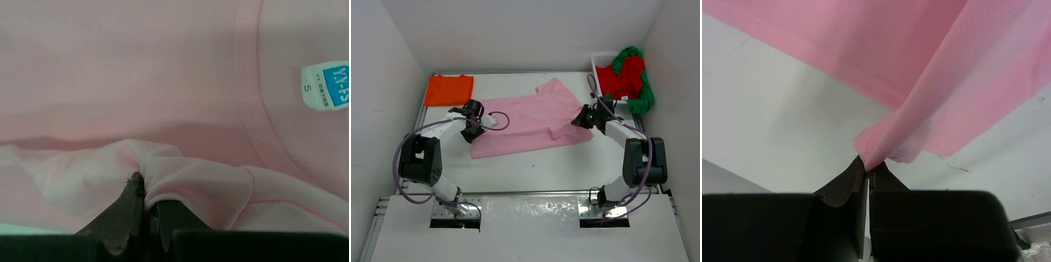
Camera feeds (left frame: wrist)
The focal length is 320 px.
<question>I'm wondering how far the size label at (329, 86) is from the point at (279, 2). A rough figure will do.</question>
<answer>0.05 m.</answer>
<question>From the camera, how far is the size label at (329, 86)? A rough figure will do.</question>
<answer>0.18 m.</answer>
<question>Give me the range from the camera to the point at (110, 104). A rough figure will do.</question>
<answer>0.25 m.</answer>
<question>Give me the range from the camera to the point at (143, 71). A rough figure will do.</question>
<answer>0.23 m.</answer>
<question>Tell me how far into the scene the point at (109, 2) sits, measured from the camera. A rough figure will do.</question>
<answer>0.24 m.</answer>
